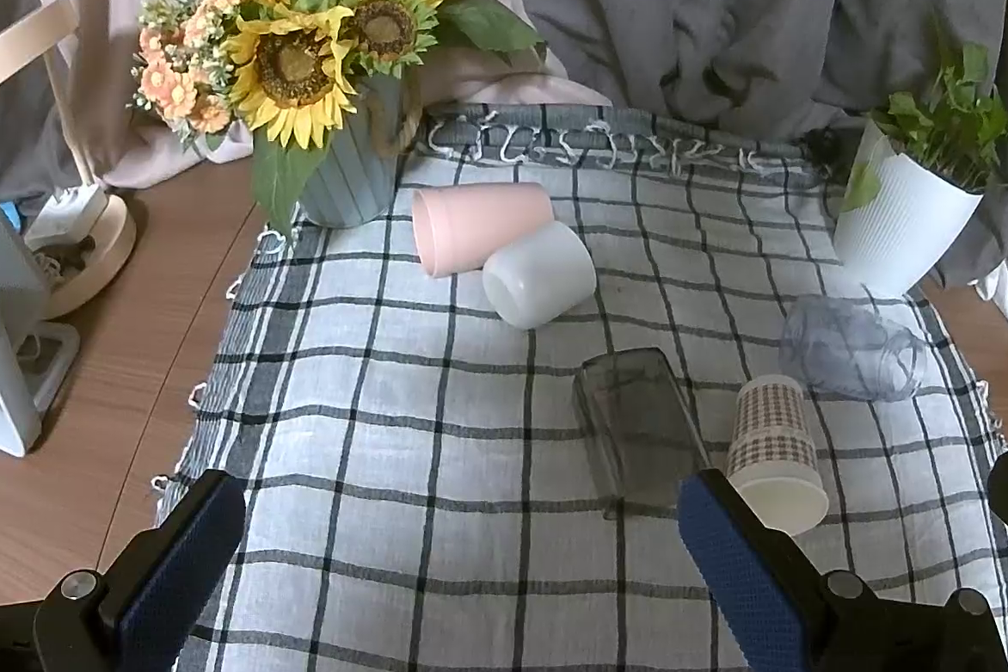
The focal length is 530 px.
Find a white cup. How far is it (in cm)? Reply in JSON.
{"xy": [538, 286], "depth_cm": 37.2}
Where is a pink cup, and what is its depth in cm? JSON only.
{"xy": [478, 241], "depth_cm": 40.7}
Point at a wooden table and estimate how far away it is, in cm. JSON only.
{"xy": [107, 411], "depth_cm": 37.2}
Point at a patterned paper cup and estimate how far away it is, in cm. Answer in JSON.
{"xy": [773, 454], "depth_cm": 26.2}
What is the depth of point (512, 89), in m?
0.551
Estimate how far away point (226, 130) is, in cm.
32.4
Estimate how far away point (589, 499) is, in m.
0.319
